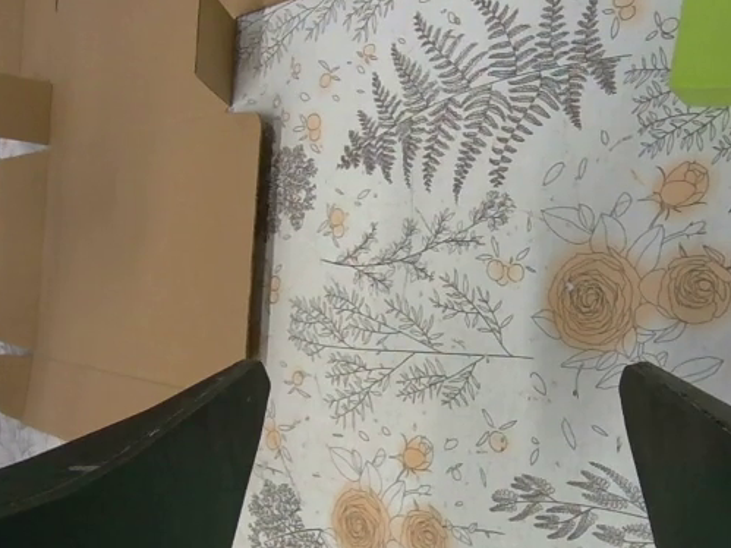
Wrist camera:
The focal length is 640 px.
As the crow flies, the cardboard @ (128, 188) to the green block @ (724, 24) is 421 mm.
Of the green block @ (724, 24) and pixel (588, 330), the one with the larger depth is pixel (588, 330).
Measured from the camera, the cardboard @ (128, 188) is 501 mm away.
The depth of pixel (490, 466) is 279 mm.
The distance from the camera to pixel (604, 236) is 251 mm.
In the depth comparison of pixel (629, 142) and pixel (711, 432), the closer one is pixel (711, 432).
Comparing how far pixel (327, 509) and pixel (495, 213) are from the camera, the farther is pixel (327, 509).
